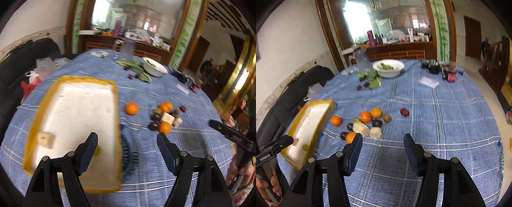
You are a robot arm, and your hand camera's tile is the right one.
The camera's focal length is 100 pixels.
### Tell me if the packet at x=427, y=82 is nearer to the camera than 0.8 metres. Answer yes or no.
yes

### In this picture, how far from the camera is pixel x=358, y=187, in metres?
0.155 metres

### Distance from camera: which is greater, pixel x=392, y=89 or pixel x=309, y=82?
pixel x=309, y=82

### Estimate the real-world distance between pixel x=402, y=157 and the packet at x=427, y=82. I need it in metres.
0.321 metres

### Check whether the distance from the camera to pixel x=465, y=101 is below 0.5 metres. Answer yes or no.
yes

